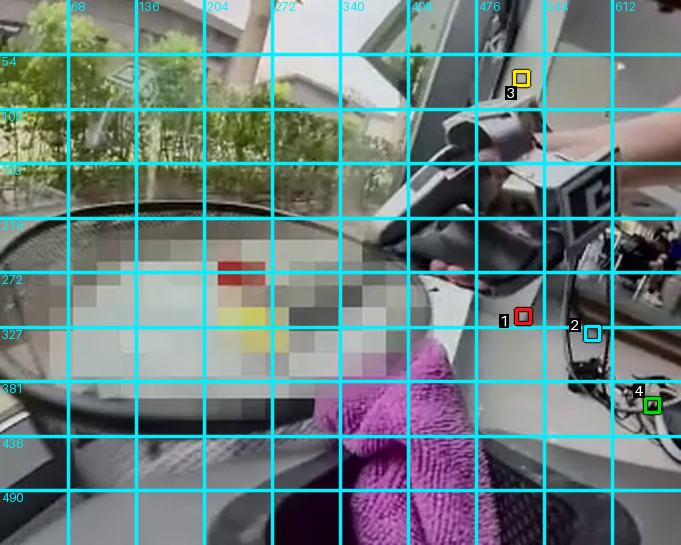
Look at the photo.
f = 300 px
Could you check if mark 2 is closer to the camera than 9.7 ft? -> Yes
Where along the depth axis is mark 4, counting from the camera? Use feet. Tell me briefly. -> Somewhere near 2.8 ft.
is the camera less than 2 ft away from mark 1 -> No
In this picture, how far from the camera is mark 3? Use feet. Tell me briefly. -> I'd estimate 4.4 ft.
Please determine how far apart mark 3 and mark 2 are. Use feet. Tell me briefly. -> My estimate is 6.3 ft.
